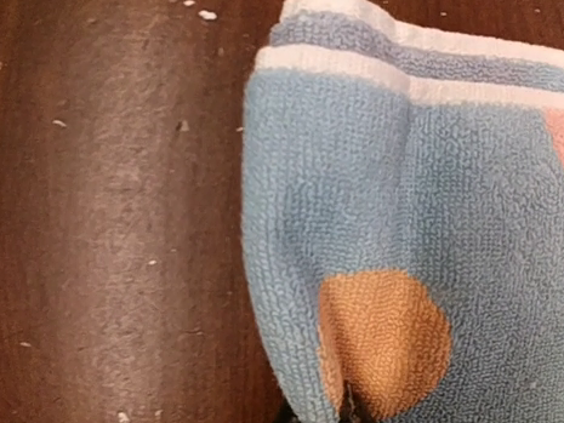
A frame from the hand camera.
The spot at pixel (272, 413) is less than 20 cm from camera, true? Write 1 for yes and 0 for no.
1

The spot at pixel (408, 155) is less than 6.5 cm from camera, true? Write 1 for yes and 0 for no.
0

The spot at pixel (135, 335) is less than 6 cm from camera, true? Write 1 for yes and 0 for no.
0

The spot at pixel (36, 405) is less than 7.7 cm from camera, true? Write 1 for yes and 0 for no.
0

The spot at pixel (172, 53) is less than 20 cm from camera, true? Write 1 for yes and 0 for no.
1

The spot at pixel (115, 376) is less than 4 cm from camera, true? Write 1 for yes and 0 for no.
0

